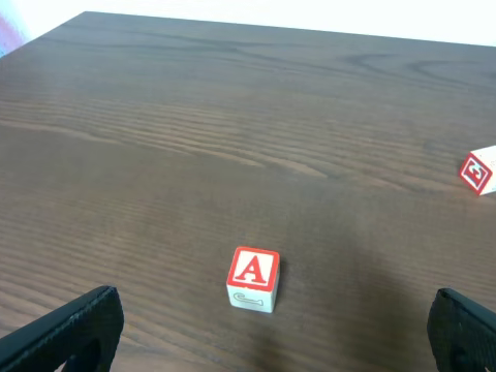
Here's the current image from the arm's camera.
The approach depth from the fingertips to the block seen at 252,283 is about 9cm.
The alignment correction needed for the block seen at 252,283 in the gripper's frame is 1cm to the left and 8cm down.
